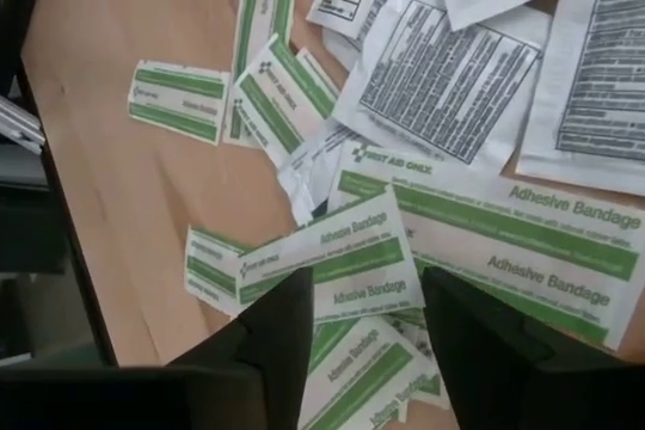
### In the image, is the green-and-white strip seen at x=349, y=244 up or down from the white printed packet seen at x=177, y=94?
down

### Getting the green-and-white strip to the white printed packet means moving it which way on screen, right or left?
left

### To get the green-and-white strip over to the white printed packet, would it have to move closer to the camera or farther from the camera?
farther

